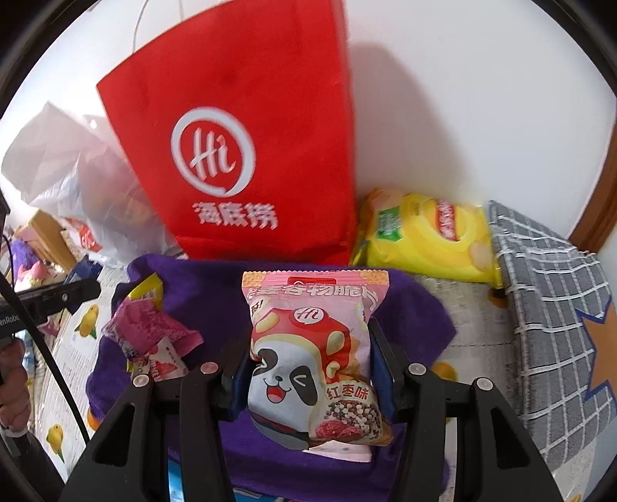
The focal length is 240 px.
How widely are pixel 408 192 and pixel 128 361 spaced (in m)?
0.383

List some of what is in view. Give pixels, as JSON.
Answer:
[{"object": "grey checked cloth", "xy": [552, 309]}]

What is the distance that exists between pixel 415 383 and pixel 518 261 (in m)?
0.225

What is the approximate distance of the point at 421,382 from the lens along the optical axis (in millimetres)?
65

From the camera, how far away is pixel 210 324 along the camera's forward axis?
0.238 metres

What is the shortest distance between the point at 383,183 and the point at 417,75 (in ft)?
0.500

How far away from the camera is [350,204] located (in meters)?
0.185

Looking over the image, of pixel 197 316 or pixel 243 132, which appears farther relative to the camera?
pixel 197 316

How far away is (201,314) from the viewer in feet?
0.808

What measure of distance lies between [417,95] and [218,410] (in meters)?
0.304

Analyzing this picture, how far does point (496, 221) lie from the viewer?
24.5cm

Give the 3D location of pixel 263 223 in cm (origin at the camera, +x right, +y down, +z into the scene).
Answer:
(-4.6, -3.7, 21.5)

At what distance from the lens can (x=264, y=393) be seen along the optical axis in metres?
0.070

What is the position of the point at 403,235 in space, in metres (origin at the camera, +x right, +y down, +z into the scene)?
(0.094, -0.029, 0.236)

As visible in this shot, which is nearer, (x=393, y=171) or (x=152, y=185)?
(x=152, y=185)

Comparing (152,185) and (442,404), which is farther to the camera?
(152,185)

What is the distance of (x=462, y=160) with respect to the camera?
241 millimetres

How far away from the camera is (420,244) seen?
0.764 ft
